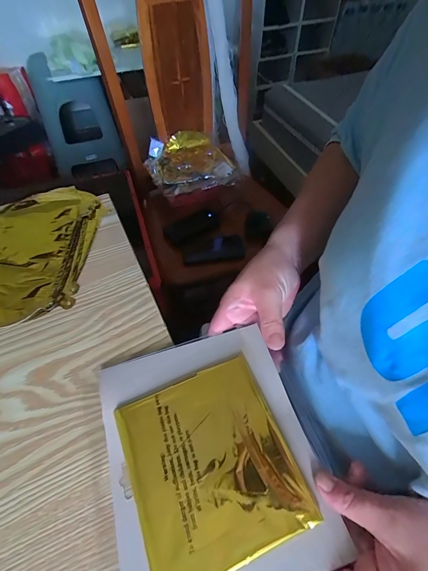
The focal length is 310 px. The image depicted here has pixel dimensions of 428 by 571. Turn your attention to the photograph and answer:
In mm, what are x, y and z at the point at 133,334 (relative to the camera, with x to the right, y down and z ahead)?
(-86, 52, 333)

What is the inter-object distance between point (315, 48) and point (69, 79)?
167.7 cm

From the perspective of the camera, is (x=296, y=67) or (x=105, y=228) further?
(x=296, y=67)

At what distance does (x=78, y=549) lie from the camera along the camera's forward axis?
0.759ft

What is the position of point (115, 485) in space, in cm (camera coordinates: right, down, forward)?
(-8.1, 16.3, 25.4)

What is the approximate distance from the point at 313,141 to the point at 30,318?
2.070 meters

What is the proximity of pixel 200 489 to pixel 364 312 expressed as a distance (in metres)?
0.180

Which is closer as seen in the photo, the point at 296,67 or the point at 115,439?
the point at 115,439

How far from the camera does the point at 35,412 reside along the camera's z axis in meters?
0.289

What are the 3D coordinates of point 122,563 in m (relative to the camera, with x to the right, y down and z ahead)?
(-0.066, 0.201, 0.226)

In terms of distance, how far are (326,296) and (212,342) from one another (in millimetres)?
123

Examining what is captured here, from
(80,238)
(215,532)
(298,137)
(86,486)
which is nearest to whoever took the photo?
(215,532)

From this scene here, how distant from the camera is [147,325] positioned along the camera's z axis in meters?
0.339

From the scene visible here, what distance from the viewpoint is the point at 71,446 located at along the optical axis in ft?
0.892

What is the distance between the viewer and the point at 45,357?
0.319 m

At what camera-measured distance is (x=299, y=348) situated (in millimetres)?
326

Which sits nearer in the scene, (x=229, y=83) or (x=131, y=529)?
(x=131, y=529)

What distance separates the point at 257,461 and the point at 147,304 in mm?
193

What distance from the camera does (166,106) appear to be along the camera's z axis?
3.151 feet

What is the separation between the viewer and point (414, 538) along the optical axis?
0.200 meters

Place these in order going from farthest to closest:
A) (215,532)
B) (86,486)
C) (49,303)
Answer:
(49,303)
(86,486)
(215,532)

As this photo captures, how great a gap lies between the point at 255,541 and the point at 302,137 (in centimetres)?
211.9

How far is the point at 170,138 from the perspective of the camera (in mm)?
989
